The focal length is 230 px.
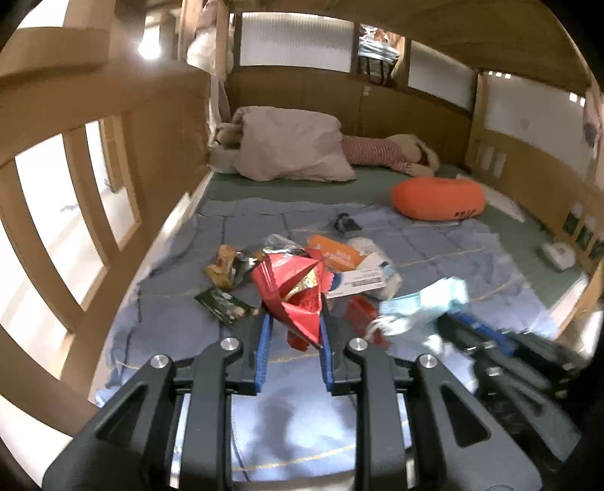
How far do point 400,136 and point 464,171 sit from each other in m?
0.766

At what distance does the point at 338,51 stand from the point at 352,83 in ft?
0.817

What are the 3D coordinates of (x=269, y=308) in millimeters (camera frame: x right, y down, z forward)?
(-10, 30, 103)

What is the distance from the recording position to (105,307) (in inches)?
10.40

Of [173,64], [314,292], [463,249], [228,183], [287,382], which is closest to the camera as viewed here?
[314,292]

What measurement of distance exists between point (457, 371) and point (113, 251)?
60.3 cm

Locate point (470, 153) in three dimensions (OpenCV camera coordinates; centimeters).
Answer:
(145.1, -72.6, 136.7)

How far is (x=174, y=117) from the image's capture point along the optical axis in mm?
519

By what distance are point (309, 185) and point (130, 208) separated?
0.605m

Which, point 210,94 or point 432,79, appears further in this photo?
point 432,79

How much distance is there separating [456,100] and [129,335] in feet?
7.130

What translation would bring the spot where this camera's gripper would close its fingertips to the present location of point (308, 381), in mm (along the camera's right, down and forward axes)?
(23, 155, 146)

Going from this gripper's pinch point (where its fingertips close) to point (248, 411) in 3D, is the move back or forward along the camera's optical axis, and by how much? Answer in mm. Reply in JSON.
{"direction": "forward", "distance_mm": 104}

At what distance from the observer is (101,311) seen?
25.2cm

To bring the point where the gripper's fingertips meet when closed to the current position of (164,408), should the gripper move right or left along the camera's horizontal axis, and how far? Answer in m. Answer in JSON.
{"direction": "left", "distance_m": 0.039}

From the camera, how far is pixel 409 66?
107.2 cm

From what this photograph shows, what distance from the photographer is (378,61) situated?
3.787 feet

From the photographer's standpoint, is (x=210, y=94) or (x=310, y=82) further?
(x=310, y=82)

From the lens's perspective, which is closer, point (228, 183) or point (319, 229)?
point (319, 229)

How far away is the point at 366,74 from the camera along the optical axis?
47.26 inches

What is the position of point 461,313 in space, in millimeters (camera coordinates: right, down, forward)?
(115, 48, 121)

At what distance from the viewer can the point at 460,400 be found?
0.045 meters

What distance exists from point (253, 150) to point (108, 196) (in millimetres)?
596

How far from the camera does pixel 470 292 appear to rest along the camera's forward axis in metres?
0.408

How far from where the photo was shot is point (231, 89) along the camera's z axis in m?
1.088

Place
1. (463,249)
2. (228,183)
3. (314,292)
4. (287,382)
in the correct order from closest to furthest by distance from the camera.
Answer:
(314,292) → (287,382) → (463,249) → (228,183)

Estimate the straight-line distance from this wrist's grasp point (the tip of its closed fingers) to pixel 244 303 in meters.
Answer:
0.238
